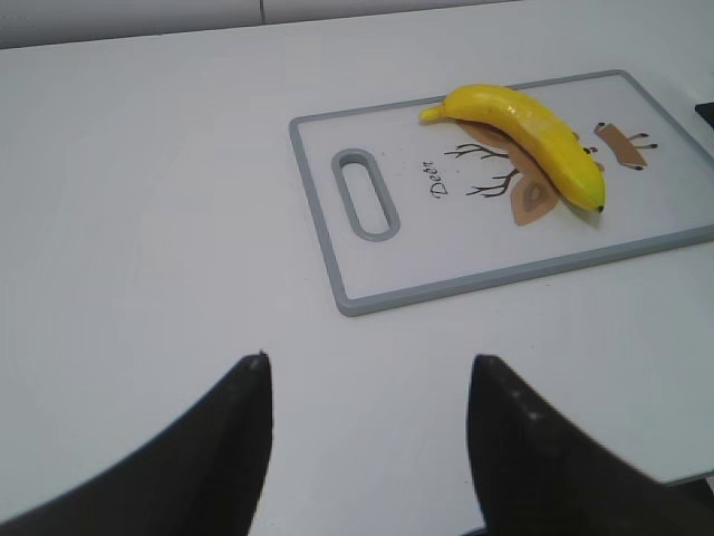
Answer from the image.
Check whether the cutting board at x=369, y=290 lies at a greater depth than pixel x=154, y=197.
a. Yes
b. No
b. No
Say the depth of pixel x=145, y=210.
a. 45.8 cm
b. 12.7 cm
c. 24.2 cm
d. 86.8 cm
a. 45.8 cm
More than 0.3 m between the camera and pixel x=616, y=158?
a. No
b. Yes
b. Yes
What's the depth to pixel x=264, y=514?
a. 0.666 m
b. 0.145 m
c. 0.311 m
c. 0.311 m
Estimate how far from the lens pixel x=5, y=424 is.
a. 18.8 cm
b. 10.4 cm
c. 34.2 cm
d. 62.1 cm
c. 34.2 cm
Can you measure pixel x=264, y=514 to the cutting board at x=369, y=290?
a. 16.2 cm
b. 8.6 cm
a. 16.2 cm
